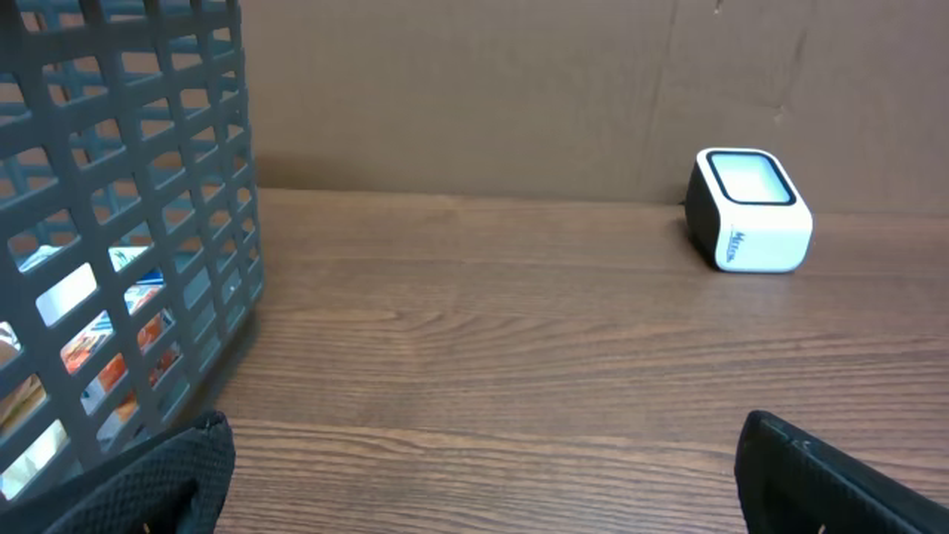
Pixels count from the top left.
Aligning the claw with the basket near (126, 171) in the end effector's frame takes 138mm to the left and 24mm up.
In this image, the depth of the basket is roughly 188mm.
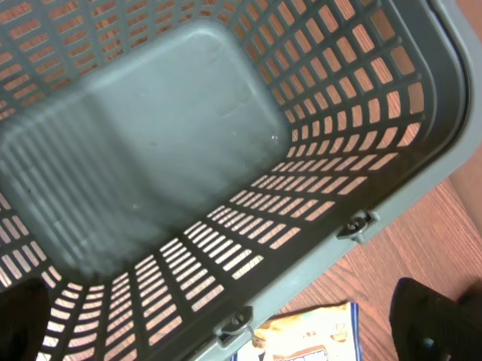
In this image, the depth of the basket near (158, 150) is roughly 434mm.
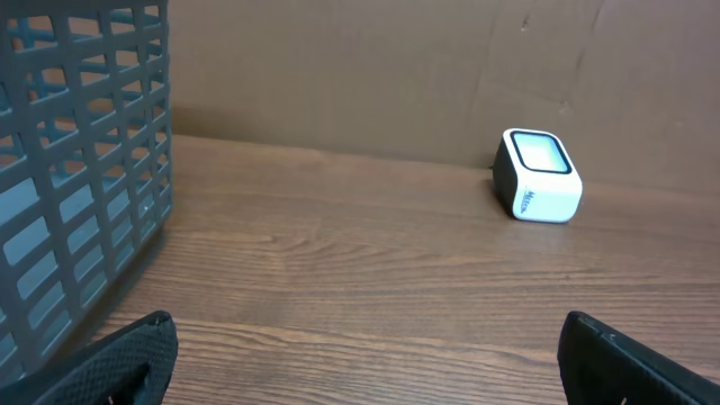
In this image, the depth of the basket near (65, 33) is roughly 172mm.
